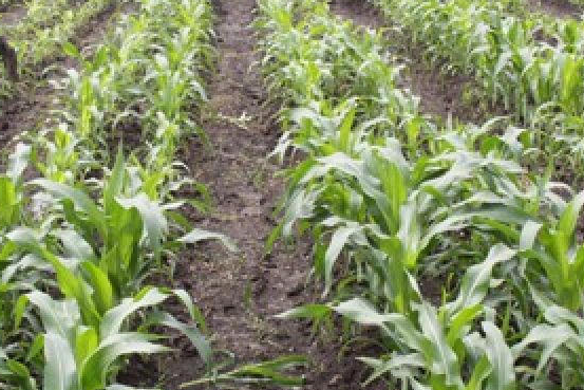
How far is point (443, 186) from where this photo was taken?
397cm

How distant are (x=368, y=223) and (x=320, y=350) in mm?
611

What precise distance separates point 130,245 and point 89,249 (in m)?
0.25

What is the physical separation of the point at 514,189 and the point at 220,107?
4447mm

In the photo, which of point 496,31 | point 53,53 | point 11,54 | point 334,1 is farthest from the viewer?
point 334,1

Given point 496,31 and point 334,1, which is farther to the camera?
point 334,1

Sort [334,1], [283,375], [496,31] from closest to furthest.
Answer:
[283,375] → [496,31] → [334,1]

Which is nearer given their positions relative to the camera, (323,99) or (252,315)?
(252,315)

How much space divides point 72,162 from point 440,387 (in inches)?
113

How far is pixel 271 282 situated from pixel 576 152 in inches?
84.7

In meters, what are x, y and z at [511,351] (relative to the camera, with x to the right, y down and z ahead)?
(0.68, 0.49, 2.83)

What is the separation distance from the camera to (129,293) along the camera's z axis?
146 inches

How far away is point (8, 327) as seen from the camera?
3.60 metres

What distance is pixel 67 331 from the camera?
2791 mm

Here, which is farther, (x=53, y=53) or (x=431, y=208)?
(x=53, y=53)

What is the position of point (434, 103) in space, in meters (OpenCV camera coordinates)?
(1.29, -0.83, 8.42)

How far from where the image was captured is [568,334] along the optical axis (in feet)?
9.21

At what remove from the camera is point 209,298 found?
463 centimetres

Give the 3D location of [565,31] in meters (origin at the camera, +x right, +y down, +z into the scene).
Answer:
(2.32, -1.38, 8.01)

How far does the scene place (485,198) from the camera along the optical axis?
361 cm

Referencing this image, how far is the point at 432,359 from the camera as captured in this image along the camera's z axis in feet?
9.30

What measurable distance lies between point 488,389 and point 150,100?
16.4ft

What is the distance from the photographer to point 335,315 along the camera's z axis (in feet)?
13.9
